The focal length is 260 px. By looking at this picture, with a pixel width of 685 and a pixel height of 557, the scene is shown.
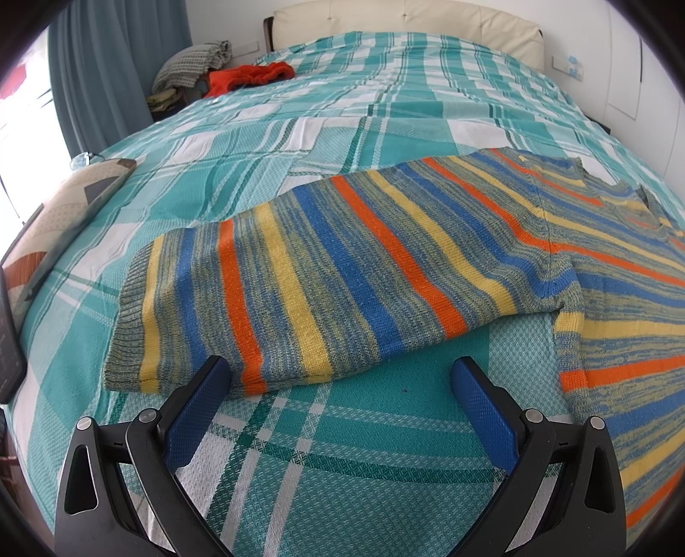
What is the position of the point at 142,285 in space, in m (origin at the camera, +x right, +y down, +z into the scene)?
(-0.114, 0.001, 0.123)

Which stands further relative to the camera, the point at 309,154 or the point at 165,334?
the point at 309,154

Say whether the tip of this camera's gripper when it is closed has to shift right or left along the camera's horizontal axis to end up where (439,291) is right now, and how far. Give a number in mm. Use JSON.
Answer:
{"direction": "right", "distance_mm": 44}

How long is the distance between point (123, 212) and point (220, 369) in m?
0.246

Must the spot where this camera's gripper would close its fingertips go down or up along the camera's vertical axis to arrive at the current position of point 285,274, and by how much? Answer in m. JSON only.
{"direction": "up", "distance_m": 0.039}

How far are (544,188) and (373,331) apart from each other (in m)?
0.191

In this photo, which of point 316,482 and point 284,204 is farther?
point 284,204

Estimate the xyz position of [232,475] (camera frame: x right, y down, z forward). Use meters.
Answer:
(-0.037, 0.067, 0.068)

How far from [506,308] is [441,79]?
94.2 cm

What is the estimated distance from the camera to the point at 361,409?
83mm

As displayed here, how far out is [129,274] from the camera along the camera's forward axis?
130 millimetres

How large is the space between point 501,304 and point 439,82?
863mm

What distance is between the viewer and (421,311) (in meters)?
0.103

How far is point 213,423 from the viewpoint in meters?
0.082

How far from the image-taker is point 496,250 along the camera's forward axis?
4.77 inches

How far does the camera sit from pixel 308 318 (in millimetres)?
106

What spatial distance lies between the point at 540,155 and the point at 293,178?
25.9cm

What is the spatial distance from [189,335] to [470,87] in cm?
89.5

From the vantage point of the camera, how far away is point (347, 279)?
0.115 meters

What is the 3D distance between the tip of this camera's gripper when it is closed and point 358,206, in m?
0.082

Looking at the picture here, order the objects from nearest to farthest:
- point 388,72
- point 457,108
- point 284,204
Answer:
point 284,204 → point 457,108 → point 388,72

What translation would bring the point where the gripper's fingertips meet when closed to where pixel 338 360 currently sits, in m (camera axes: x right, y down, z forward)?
(0.000, -0.006, -0.036)

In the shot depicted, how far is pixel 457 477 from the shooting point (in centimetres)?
6.2

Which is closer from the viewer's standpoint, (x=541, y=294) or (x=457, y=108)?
(x=541, y=294)

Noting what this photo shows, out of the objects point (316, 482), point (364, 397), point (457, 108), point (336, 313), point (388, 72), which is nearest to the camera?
point (316, 482)

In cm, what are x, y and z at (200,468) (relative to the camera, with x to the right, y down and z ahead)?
(-5.1, 6.8, 6.9)

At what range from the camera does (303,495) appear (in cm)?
6.4
